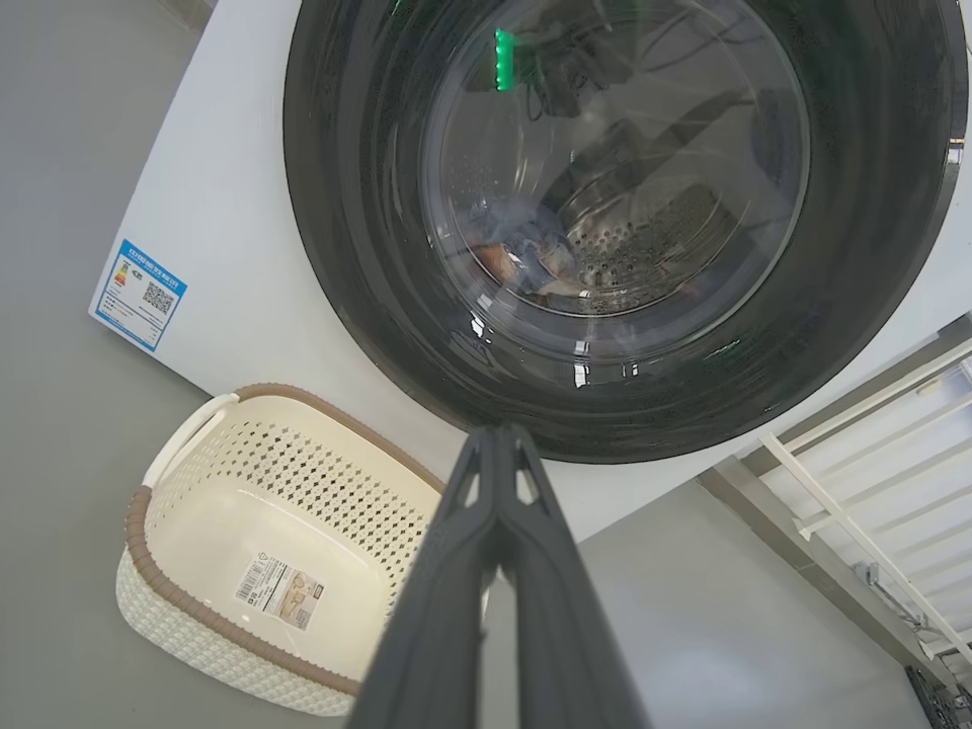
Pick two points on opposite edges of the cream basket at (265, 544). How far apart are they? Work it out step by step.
True size ≈ 23.1 cm
Opposite edges: (210, 675), (326, 403)
Apparent size = sqrt((326 - 210)^2 + (675 - 403)^2) = 296 px
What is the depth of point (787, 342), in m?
0.390
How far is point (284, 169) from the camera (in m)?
0.389
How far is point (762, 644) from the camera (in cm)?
106.5
